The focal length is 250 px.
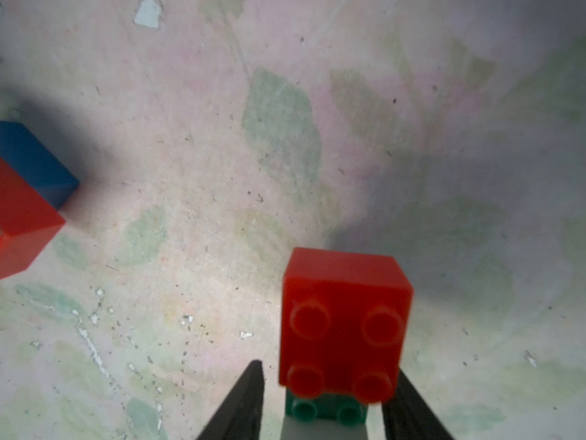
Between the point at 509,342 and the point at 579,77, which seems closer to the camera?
the point at 579,77

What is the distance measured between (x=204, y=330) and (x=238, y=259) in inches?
1.75

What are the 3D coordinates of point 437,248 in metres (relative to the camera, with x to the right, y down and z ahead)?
(0.068, 0.012, 0.110)

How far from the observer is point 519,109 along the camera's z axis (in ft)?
0.31

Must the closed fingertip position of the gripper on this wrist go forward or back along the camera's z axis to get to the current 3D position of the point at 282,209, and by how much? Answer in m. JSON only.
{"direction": "forward", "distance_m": 0.022}

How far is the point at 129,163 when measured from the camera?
12.1 centimetres

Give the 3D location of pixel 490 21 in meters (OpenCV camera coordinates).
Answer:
(0.075, -0.071, 0.089)

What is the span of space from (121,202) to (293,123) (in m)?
0.09

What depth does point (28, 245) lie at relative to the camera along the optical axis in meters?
0.10

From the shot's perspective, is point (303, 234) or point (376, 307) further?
point (303, 234)

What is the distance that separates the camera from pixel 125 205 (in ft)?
0.41

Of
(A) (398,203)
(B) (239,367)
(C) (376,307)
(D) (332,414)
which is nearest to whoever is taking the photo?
(C) (376,307)

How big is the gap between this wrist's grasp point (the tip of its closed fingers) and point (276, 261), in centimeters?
4.7

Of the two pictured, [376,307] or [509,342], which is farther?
[509,342]

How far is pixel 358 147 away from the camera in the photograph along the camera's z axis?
0.10 meters

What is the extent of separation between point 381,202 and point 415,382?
9.7 cm

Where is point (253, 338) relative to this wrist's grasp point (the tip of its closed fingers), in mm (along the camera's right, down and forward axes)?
(-30, 7, 41)

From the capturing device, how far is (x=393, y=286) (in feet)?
0.18

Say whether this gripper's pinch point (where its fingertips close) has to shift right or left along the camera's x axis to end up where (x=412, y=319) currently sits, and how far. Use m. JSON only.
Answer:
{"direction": "right", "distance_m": 0.052}

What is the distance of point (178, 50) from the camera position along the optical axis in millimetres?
107

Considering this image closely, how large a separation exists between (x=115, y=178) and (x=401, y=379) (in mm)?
143

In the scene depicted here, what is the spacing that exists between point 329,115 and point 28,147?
130mm

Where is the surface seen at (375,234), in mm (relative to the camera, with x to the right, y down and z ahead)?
(39, 6, 113)

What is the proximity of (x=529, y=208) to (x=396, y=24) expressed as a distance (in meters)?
0.09

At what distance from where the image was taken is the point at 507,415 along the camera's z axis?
0.414 ft

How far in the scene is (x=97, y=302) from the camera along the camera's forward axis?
5.56 inches

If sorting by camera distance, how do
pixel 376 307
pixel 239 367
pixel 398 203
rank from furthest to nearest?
pixel 239 367, pixel 398 203, pixel 376 307
